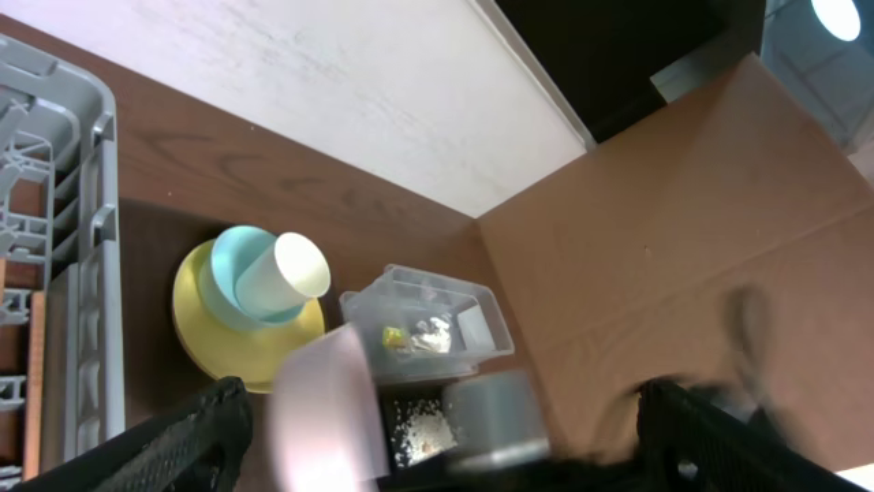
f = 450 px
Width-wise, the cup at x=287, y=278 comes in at 7 centimeters.
